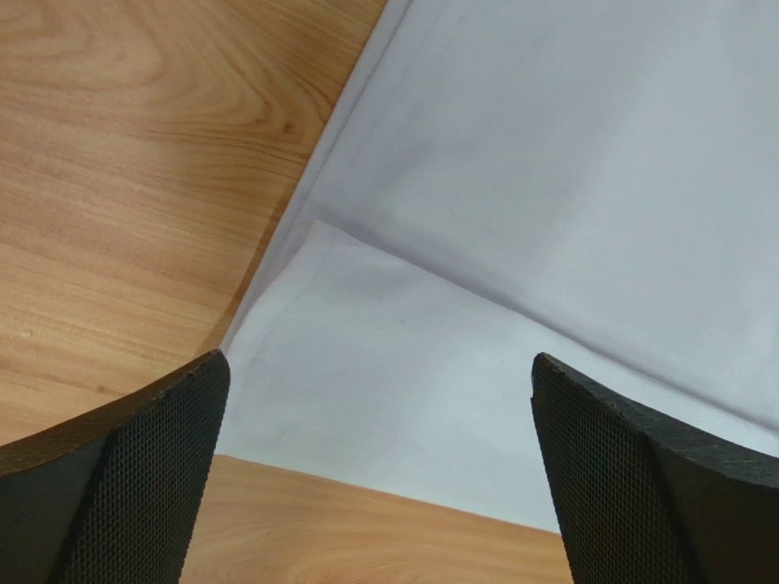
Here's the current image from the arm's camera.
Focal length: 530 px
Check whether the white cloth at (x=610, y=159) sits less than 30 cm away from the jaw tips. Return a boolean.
True

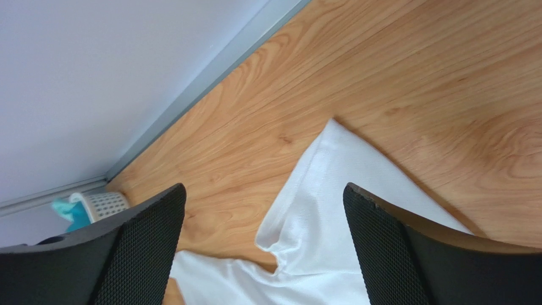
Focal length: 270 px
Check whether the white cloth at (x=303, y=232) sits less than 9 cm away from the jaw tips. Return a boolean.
False

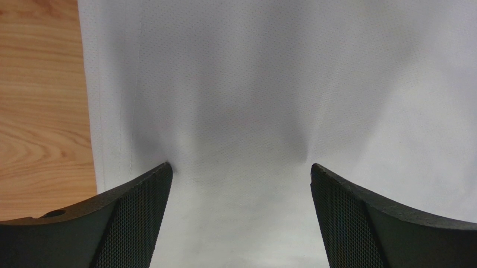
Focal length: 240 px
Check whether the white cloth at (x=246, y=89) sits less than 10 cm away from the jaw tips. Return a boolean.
True

